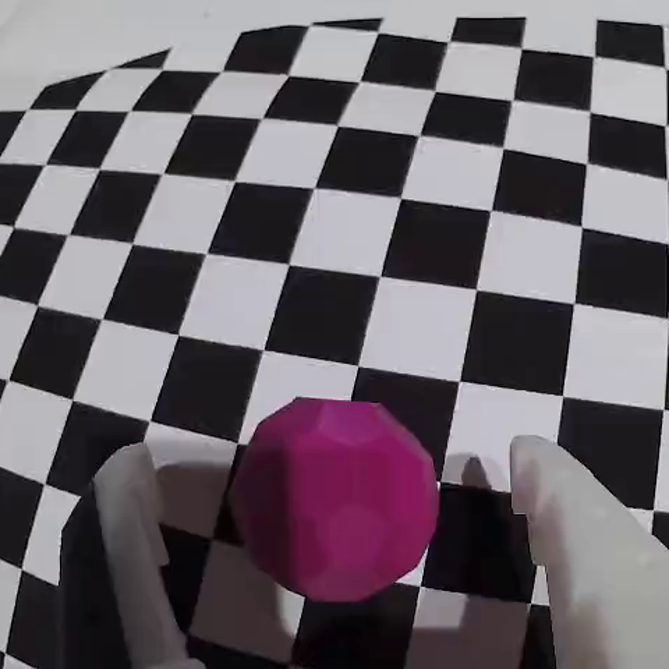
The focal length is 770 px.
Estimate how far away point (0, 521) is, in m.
0.132
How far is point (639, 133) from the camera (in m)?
0.179
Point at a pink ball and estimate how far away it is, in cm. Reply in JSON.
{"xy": [333, 491], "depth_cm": 10.7}
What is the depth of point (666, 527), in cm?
13.2
